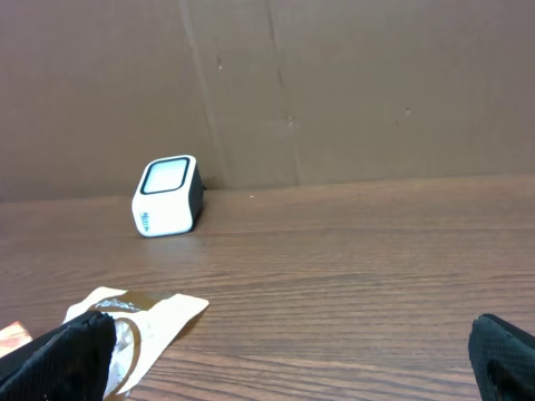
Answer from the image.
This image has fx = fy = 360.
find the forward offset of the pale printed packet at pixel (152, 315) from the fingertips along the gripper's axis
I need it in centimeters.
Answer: 23.2 centimeters
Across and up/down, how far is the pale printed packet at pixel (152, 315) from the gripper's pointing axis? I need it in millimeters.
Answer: left 162 millimeters, down 208 millimeters
